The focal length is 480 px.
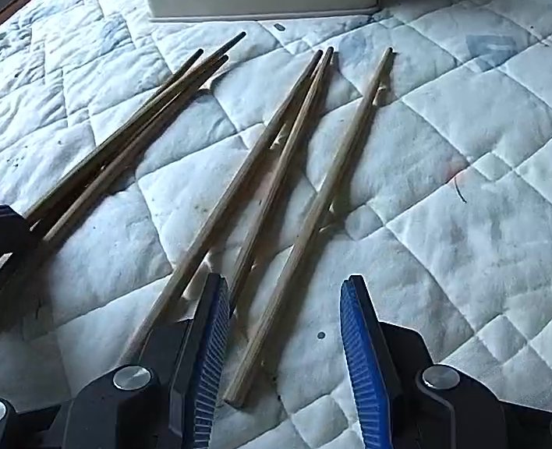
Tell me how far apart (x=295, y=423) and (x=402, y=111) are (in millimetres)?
175

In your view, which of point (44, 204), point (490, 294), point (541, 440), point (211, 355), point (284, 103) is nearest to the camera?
point (541, 440)

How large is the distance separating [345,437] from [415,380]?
79 mm

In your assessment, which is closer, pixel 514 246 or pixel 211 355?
pixel 211 355

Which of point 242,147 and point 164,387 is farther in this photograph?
point 242,147

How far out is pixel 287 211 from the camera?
218 millimetres

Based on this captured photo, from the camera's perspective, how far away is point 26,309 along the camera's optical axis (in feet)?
0.65

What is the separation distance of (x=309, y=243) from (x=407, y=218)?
0.04m

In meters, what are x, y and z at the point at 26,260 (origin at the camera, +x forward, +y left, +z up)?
(0.211, 0.120, -0.020)

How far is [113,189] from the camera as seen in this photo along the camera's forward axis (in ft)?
0.79

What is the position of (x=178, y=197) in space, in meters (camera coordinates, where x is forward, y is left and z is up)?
(0.231, 0.047, 0.013)

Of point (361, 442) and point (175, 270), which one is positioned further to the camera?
point (175, 270)

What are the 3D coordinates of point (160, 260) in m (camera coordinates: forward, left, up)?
(0.207, 0.051, -0.017)

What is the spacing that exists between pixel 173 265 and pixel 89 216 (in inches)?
2.34

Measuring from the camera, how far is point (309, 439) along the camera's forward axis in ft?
0.50

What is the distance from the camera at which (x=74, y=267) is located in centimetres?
21.0

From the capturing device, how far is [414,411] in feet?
0.26

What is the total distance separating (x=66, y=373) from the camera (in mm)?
176

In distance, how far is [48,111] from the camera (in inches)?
11.81

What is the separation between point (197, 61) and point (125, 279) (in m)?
0.17

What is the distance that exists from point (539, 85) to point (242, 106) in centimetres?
18.6

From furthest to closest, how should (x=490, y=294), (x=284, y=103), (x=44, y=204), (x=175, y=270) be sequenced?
(x=284, y=103)
(x=44, y=204)
(x=175, y=270)
(x=490, y=294)

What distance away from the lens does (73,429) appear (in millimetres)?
68
